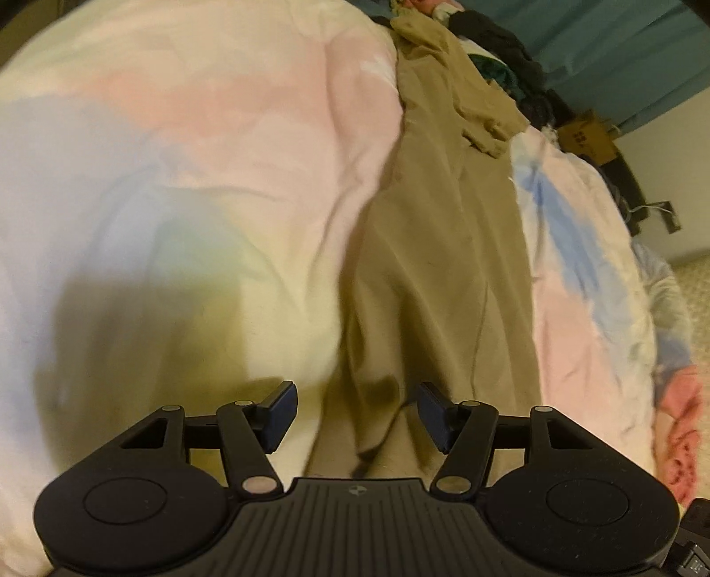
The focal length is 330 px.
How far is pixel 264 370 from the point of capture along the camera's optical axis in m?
0.181

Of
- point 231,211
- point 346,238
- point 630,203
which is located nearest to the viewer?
point 231,211

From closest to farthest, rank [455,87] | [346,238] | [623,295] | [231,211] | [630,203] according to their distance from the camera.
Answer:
[231,211], [346,238], [455,87], [623,295], [630,203]

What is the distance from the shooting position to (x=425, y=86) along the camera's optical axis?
1.090ft

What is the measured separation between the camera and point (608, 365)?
18.17 inches

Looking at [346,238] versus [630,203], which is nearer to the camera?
[346,238]

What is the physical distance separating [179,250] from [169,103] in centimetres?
12.7

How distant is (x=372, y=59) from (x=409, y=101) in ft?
0.274

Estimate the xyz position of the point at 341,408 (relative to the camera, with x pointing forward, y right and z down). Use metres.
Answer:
(0.199, -0.013, 0.062)

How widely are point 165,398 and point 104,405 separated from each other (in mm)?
36

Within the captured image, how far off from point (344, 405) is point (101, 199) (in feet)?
0.654

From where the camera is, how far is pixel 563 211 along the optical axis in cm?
48.5

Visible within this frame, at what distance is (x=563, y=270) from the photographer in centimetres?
42.2

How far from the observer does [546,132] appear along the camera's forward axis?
3.667 ft

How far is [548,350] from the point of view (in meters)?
0.346

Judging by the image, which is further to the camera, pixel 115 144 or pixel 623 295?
pixel 623 295

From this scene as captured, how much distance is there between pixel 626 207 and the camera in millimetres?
1138

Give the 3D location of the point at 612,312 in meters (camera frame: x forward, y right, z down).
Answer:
(0.526, 0.503, 0.008)

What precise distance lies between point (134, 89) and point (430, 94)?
31.4 centimetres

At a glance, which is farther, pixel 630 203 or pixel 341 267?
pixel 630 203

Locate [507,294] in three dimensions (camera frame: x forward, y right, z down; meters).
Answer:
(0.296, 0.139, -0.014)

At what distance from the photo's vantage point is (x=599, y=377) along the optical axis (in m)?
0.427

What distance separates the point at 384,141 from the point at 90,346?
0.277 meters
